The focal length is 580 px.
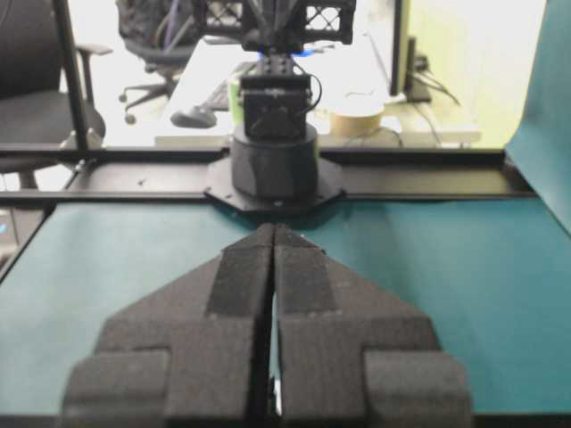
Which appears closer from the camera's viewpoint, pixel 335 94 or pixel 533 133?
pixel 533 133

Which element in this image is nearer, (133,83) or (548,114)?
(548,114)

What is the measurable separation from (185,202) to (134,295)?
203mm

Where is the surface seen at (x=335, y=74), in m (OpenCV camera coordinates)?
(0.119, -0.333, 1.305)

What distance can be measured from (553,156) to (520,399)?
0.373 m

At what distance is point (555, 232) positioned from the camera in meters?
0.699

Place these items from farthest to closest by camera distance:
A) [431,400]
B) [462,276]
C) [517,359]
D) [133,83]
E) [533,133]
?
[133,83]
[533,133]
[462,276]
[517,359]
[431,400]

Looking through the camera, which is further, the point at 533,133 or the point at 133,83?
the point at 133,83

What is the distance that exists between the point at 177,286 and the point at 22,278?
574mm

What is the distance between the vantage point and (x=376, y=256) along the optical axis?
0.651m

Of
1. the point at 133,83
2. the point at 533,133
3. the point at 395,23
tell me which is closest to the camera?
the point at 533,133

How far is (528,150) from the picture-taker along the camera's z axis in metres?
0.794

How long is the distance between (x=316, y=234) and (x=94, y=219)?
27.8 cm

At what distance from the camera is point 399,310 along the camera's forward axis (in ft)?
0.303

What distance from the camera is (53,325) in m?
0.550

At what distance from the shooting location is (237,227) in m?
0.709

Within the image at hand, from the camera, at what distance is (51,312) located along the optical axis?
0.566m

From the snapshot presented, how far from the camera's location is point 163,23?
3.025 m

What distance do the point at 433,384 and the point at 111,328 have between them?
0.153 feet

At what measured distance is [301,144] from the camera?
68.7 cm

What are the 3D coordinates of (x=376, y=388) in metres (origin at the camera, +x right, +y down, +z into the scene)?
(0.013, 0.022, 0.078)

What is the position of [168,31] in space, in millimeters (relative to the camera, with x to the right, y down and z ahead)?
(-594, -997, 3026)

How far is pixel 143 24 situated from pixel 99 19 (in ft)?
0.990
